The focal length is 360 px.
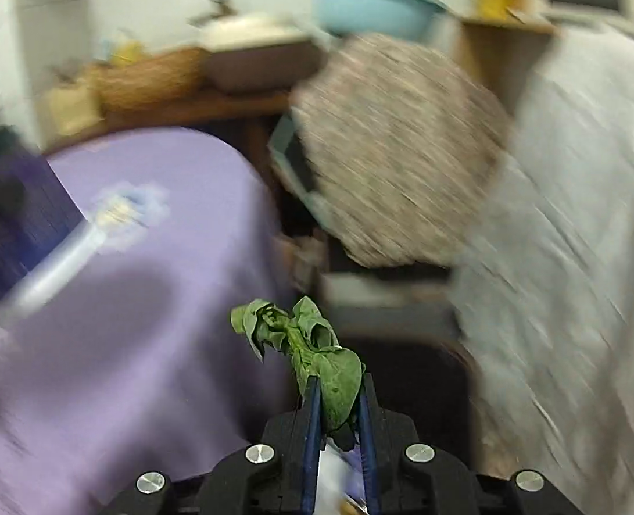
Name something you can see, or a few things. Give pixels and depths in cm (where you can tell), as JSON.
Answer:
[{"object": "wilted green leaf", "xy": [316, 352], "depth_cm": 12.7}, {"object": "cup", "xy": [25, 236]}]

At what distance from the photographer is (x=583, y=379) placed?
0.396 meters

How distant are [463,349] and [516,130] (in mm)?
462

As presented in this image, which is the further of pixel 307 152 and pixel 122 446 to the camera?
pixel 307 152

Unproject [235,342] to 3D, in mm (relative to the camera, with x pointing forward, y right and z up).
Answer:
(241, -58, -59)

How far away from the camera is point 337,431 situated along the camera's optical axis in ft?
0.363

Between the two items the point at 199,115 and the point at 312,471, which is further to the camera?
the point at 199,115

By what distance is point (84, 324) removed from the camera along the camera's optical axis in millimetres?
214

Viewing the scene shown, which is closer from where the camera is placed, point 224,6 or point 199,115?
point 199,115

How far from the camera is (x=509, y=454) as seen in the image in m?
0.564

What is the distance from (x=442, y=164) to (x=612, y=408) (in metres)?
0.612

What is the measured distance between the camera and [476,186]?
786 millimetres

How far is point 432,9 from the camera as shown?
2.162ft

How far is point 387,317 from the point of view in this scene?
108.8 centimetres

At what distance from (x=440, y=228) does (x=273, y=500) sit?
0.848 m

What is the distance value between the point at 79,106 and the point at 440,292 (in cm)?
130.9

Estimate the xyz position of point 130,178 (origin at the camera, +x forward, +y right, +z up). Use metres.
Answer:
(0.407, -0.239, 0.106)

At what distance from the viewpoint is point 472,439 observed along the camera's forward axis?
29.0 cm
